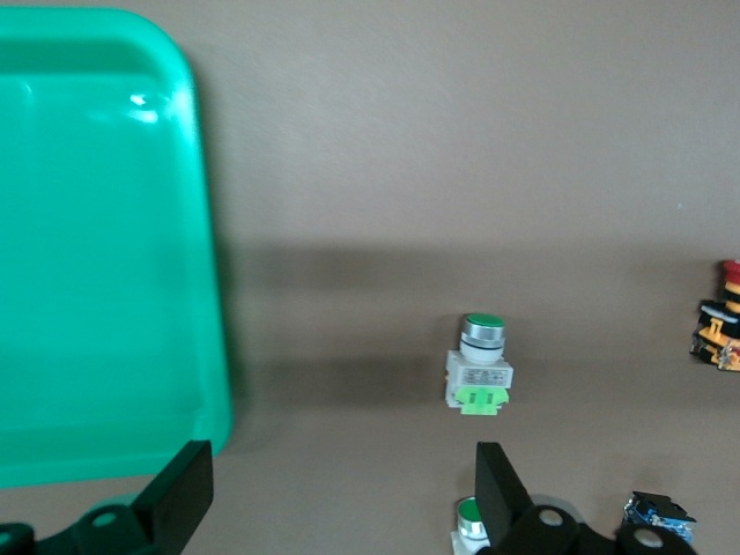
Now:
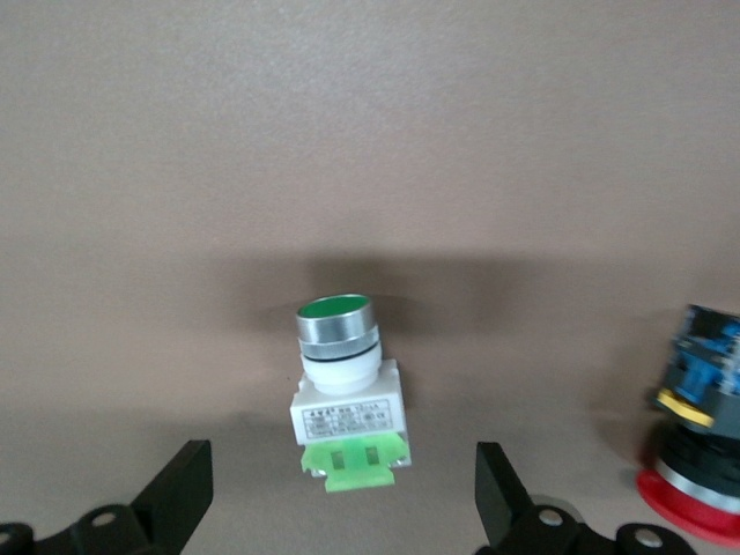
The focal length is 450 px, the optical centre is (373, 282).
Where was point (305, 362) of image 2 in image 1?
[462, 538]
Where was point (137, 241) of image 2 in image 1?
[374, 479]
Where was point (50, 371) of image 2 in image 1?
[320, 541]
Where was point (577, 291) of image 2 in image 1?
[579, 488]
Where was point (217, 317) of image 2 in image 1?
[409, 510]
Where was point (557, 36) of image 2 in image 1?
[572, 388]
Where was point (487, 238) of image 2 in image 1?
[538, 469]
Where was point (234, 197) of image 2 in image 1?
[423, 458]
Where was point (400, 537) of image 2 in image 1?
out of view
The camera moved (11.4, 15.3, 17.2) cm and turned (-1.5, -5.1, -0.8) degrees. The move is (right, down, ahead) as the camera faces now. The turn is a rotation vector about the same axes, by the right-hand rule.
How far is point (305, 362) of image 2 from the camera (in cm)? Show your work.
Match in image 1: (462, 538)
Lens distortion: small
Without the rotation = (462, 538) rotated by (1.5, 5.1, 0.8) degrees = (499, 529)
Shift in x = 499 − 305 = 194 px
Pixels from centre = 499 − 373 = 126 px
Depth = (focal length × move right − pixels from centre × move ahead) ÷ shift = (450 × 11.4 − 126 × 17.2) ÷ 194 = (5130 − 2167.2) ÷ 194 = 2962.8 ÷ 194 = 15.3 cm
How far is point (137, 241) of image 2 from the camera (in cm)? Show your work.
Match in image 1: (374, 479)
Lens distortion: small
Without the rotation = (374, 479) rotated by (1.5, 5.1, 0.8) degrees = (411, 466)
Shift in x = 411 − 137 = 274 px
Pixels from centre = 411 − 373 = 38 px
Depth = (focal length × move right − pixels from centre × move ahead) ÷ shift = (450 × 11.4 − 38 × 17.2) ÷ 274 = (5130 − 653.6) ÷ 274 = 4476.4 ÷ 274 = 16.3 cm
